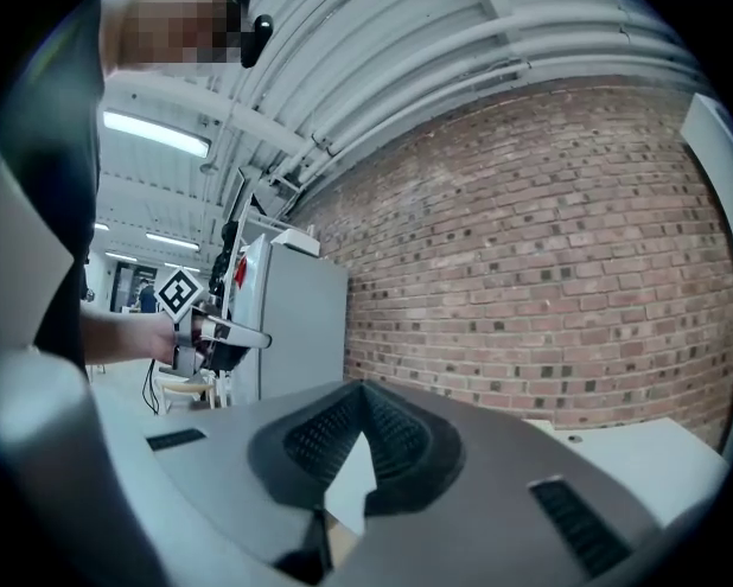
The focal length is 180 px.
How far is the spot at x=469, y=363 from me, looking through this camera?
Depth: 64.1cm.

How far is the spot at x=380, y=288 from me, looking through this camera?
Depth: 100.6cm.

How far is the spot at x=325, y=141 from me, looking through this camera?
Depth: 115.4cm.

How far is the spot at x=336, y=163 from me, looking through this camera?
Depth: 137.7cm.

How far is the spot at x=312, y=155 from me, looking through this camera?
Depth: 129.3cm.

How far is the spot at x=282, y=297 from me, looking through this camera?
Depth: 76.9cm.

